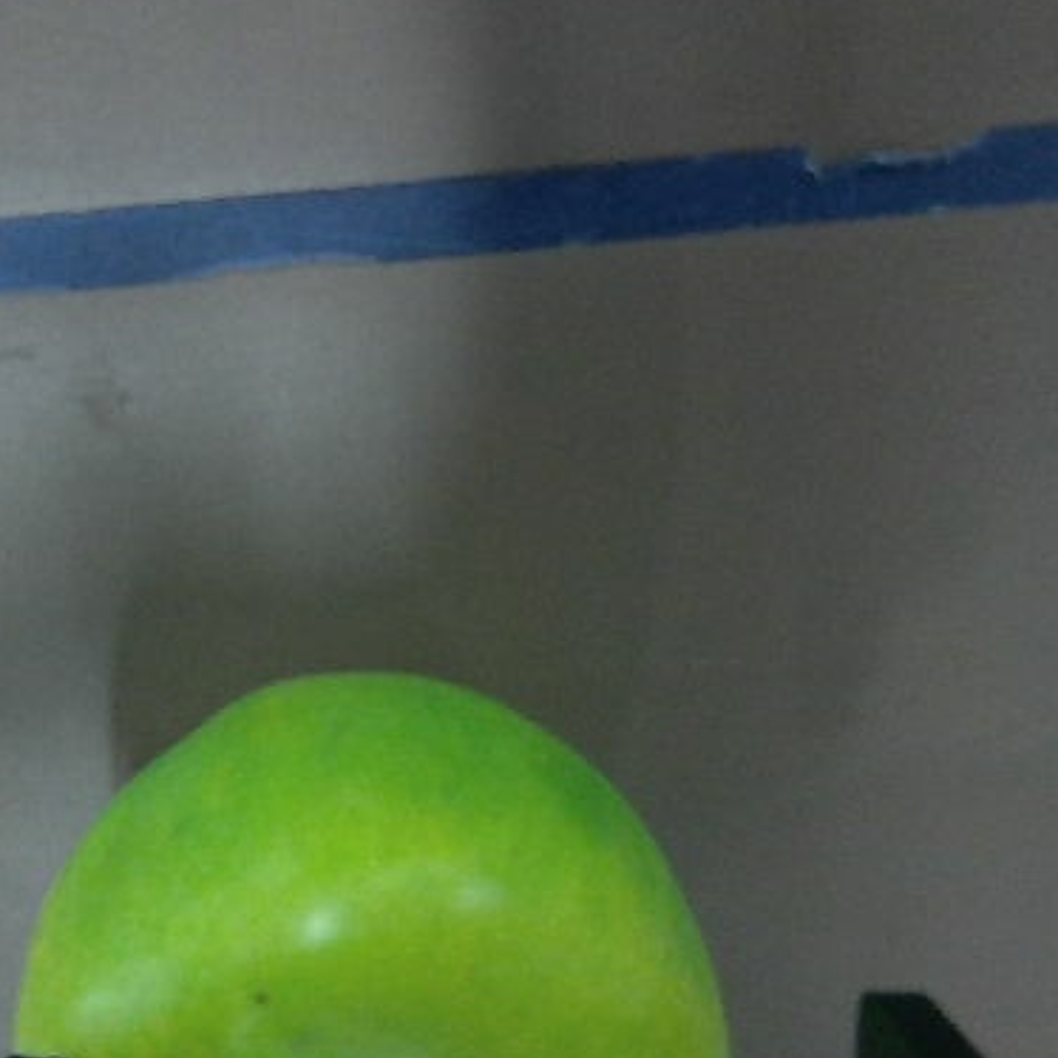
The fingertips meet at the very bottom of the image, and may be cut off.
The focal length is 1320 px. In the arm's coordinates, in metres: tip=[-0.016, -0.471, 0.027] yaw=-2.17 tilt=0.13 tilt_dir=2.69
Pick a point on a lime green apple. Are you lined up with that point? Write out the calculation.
Lime green apple: pixel (381, 960)
Going straight down, the gripper lands at: (447, 1027)
Offset right in the picture: about -0.008 m
Offset up in the picture: about 0.024 m
Picture right, in the arm's axes = (cos(yaw), sin(yaw)) = (cos(-2.17), sin(-2.17)) = (-0.564, -0.826)
Picture up, in the arm's axes = (-sin(yaw), cos(yaw)) = (0.826, -0.564)
Move = offset right * picture right + offset up * picture up = -0.008 * (-0.564, -0.826) + 0.024 * (0.826, -0.564) = (0.024, -0.007) m
New position = tip + move = (-0.016, -0.471) + (0.024, -0.007) = (0.008, -0.478) m
Length of the move = sqrt(0.024^2 + (-0.007)^2) = 0.025 m
Lined up (within 0.02 m)? 0.025 >= 0.02, so no
